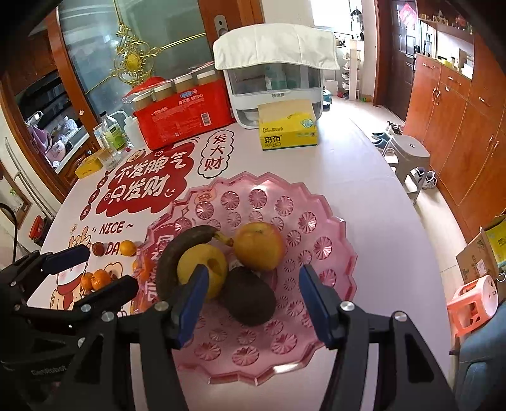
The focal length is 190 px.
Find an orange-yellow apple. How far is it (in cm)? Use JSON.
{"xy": [259, 247], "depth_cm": 21.8}
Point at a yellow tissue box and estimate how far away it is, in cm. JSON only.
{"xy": [287, 133], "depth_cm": 39.5}
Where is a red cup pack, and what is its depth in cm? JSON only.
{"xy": [187, 121], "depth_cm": 50.3}
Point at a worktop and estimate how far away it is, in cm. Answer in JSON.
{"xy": [357, 176], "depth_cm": 34.6}
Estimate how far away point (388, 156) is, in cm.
115.4
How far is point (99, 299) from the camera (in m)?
0.082
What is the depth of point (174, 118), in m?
0.484
